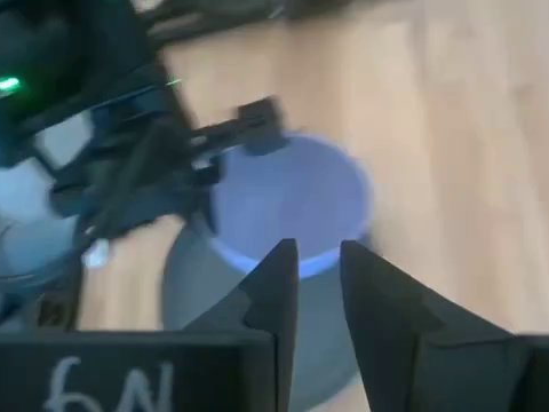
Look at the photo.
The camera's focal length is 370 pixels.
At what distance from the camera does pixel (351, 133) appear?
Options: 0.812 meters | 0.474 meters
0.474 meters
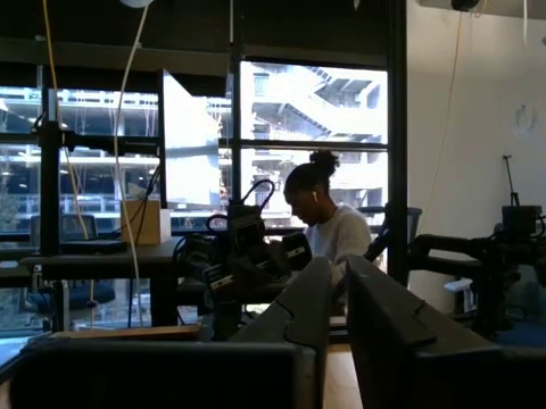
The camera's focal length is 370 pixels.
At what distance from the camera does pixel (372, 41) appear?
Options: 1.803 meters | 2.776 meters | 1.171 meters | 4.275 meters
2.776 meters
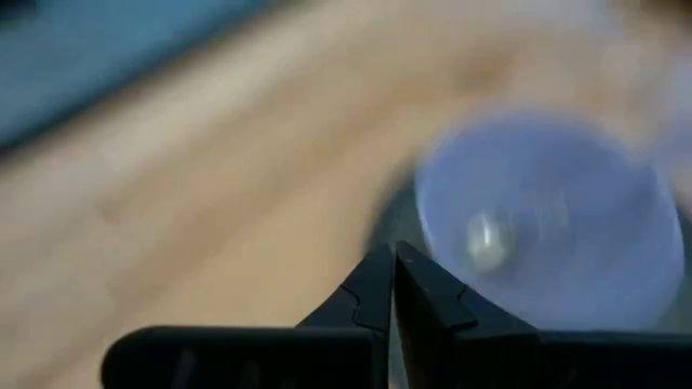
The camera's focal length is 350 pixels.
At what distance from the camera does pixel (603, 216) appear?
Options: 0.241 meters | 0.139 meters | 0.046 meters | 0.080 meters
0.241 meters
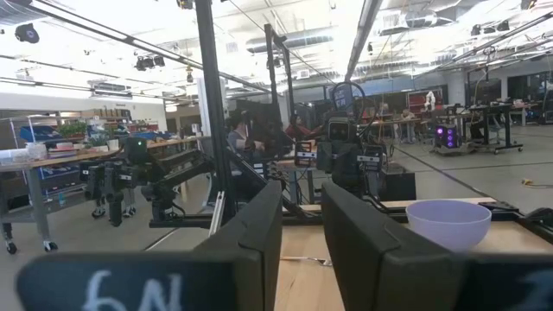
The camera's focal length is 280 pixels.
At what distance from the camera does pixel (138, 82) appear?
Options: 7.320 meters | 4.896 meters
4.896 meters
